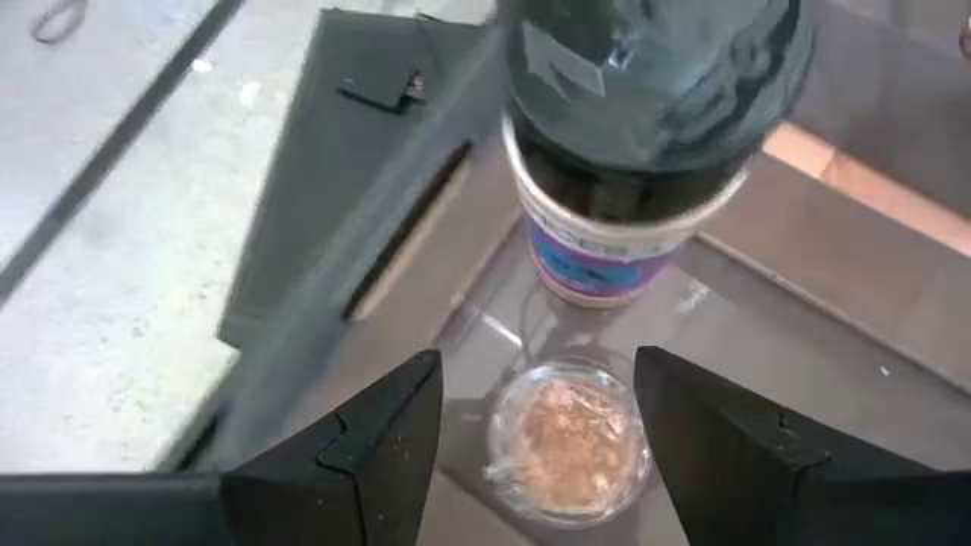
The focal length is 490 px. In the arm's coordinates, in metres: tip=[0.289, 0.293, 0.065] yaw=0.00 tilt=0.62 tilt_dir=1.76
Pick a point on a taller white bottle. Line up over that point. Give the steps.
Taller white bottle: at (607, 228)
Spot straight below the gripper: (544, 380)
Offset right in the picture ≈ 0.015 m
Offset up in the picture ≈ 0.020 m
Picture right, in the arm's axes = (cos(yaw), sin(yaw)) = (cos(0.00), sin(0.00)) = (1.000, 0.000)
Picture up, in the arm's axes = (-sin(yaw), cos(yaw)) = (0.000, 1.000)
Move = offset right · picture right + offset up · picture up = 0.015 · (1.000, 0.000) + 0.020 · (0.000, 1.000) = (0.015, 0.020) m
Target = tip + move = (0.289, 0.293) + (0.015, 0.020) = (0.304, 0.313) m
Length of the move = √(0.015² + 0.020²) = 0.025 m
Lined up to begin with (within 0.02 m)? 0.025 ≥ 0.02, so no
